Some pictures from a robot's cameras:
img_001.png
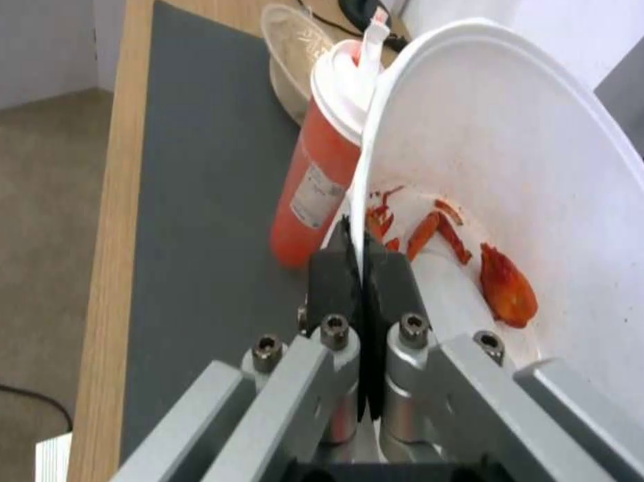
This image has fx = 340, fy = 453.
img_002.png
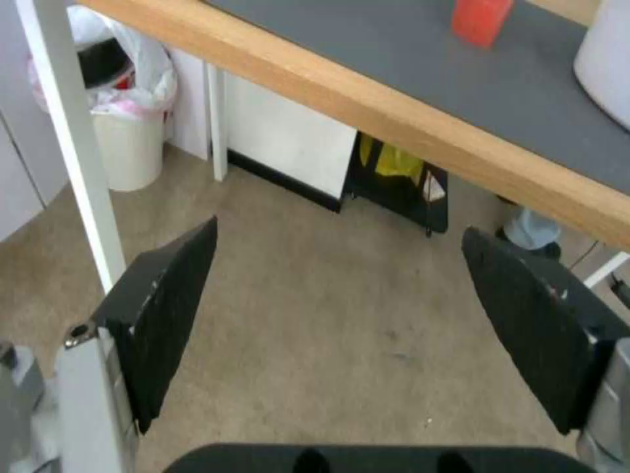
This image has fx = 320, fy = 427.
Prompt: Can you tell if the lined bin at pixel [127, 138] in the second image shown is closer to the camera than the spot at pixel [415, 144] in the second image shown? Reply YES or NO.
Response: NO

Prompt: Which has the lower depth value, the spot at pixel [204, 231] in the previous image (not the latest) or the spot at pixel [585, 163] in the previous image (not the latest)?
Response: the spot at pixel [585, 163] in the previous image (not the latest)

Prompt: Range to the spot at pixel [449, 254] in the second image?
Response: about 130.3 cm

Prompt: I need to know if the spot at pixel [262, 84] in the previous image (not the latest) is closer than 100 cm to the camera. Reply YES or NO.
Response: YES

